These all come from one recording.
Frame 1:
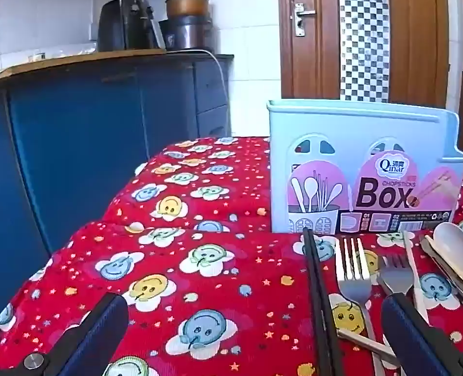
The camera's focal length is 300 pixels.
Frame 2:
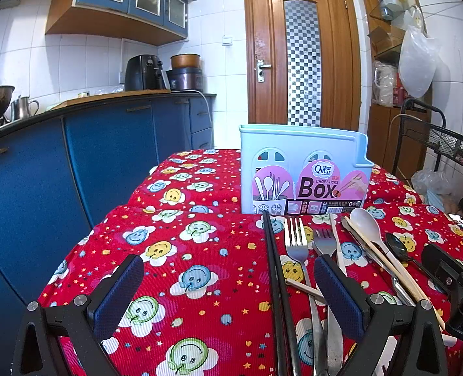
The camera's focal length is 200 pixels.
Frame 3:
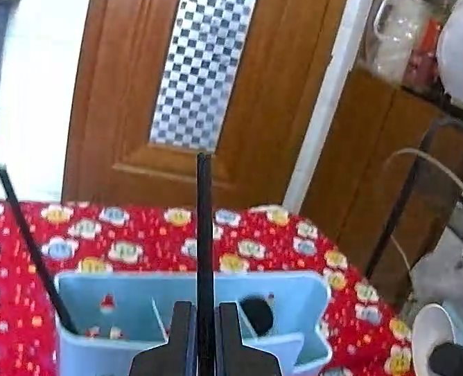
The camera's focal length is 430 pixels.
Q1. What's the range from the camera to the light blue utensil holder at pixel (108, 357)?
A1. roughly 8.1in

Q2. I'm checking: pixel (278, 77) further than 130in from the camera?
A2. no

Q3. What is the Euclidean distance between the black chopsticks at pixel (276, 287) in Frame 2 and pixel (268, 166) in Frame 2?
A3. roughly 5.4in

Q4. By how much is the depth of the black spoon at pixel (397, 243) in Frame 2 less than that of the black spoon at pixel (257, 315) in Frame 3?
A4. 5.5in

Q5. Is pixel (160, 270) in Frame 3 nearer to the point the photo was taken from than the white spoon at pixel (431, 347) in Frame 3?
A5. no

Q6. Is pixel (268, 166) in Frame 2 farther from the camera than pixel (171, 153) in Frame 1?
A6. no

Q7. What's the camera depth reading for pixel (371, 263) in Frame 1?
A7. roughly 8.0in

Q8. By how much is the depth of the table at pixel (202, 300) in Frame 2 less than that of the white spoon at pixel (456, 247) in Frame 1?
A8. 1.9in

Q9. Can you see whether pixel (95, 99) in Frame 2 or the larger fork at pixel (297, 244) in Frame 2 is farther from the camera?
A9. pixel (95, 99) in Frame 2

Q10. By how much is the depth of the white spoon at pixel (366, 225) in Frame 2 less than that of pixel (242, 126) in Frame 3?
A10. 53.7in

